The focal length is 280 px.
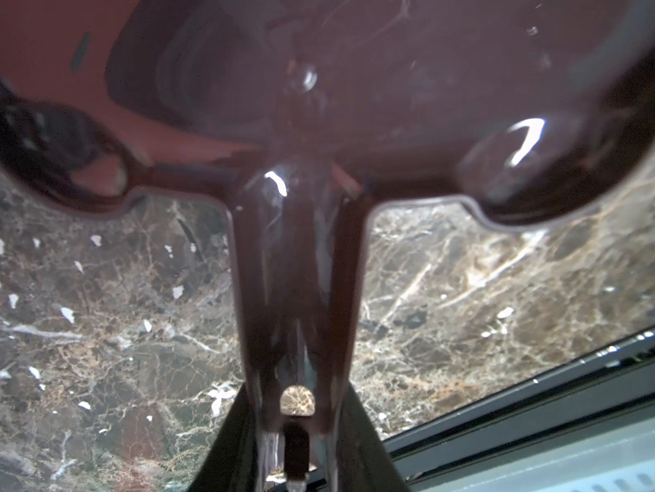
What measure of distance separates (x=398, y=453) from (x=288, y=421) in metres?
0.13

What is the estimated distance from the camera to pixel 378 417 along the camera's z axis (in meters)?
0.15

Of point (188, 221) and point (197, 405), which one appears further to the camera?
point (197, 405)

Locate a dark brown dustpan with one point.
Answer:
(337, 84)

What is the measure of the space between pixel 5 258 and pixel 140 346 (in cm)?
6.2

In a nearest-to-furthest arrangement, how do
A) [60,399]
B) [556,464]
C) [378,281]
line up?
[378,281], [60,399], [556,464]

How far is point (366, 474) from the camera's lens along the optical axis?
2.12 inches

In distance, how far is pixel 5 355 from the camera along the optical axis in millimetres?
123

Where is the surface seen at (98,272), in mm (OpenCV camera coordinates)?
(-91, 10, 100)

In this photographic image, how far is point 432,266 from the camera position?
0.10 meters

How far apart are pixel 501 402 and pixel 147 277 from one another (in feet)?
0.55

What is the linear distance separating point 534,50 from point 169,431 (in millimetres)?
224

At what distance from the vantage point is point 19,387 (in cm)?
13.6

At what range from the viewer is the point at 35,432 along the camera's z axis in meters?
0.16

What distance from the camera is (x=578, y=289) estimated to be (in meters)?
0.11

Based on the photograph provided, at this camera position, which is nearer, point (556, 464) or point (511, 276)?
point (511, 276)

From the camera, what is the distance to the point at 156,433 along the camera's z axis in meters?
0.16

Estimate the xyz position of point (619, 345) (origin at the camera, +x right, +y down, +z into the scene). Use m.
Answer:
(0.116, 0.037, 0.126)
